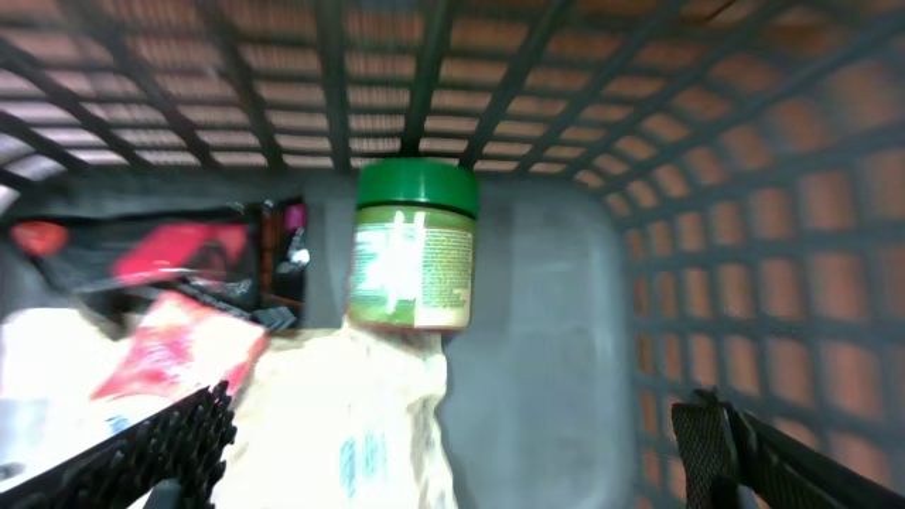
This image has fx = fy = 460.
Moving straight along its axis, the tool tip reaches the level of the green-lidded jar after 12 cm.
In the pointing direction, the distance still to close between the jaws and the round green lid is 14 cm.
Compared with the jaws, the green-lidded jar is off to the left.
